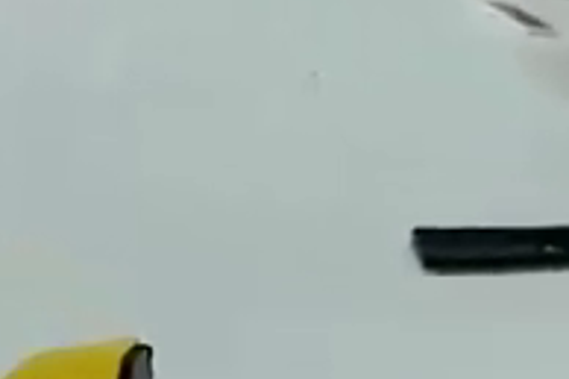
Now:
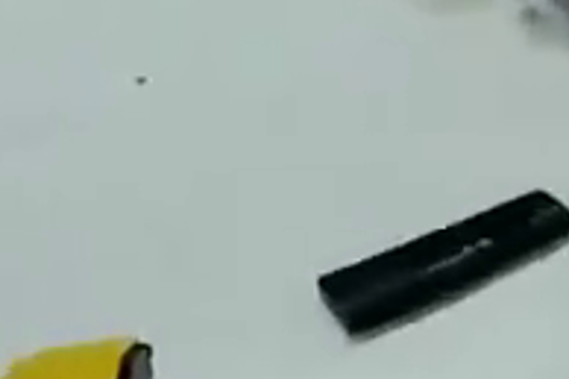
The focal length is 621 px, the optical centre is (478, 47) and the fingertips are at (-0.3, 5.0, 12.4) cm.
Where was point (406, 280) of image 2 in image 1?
[480, 252]
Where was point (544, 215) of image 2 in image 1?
out of view
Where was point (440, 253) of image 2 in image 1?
[510, 242]
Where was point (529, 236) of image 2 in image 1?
out of view
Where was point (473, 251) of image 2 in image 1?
[536, 249]
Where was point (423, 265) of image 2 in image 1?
[495, 246]
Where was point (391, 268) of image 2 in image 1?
[471, 240]
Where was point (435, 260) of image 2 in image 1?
[505, 245]
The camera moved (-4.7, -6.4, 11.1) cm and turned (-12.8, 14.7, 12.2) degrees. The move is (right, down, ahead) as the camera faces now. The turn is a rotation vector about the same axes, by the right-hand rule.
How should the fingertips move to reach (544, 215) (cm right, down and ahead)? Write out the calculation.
In image 1: out of view, so can't triangulate
Estimated depth ≈ 34.6 cm
Right of the camera ≈ 3.8 cm
Down from the camera ≈ 9.7 cm
From the fingertips = (right, down, depth) - fingertips = (3.8, 9.7, 34.6) - (-0.3, 5.0, 12.4) = (4.1, 4.7, 22.2) cm
Is that point where the fingertips would close? no
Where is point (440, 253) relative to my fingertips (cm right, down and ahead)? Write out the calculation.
In image 1: (510, 242)
Lens distortion: small
With the camera's turn undone = (510, 242) rotated by (12.8, -14.7, -12.2) degrees = (377, 105)
Disparity in y = 105 - 253 = -148 px
Pixels from centre = 105 - 47 = 58 px
Depth = (focal length × move down - pixels from centre × move ahead) / disparity = (621 × (-6.4) - 58 × 11.1) / (-148) = (-3974.4 - 643.8) / (-148) = -4618.2 / (-148) = 31.2 cm
Right of the camera ≈ -2.0 cm
Down from the camera ≈ 10.7 cm
From the fingertips = (right, down, depth) - fingertips = (-2.0, 10.7, 31.2) - (-0.3, 5.0, 12.4) = (-1.7, 5.7, 18.8) cm
Is that point where the fingertips would close? no
